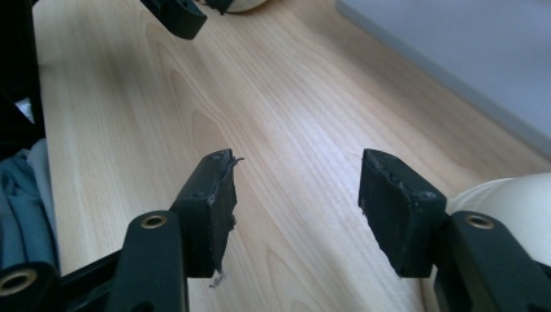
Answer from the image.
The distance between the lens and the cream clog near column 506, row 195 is 0.107 meters.
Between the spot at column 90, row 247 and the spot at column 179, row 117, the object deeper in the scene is the spot at column 179, row 117.
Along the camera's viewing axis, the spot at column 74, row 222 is 0.202 meters out.
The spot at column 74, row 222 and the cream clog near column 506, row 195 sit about 0.254 meters from each other.
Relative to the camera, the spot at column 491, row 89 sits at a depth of 0.184 meters.
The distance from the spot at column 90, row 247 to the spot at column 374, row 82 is 0.235 meters.
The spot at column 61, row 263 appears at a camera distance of 0.189 meters.
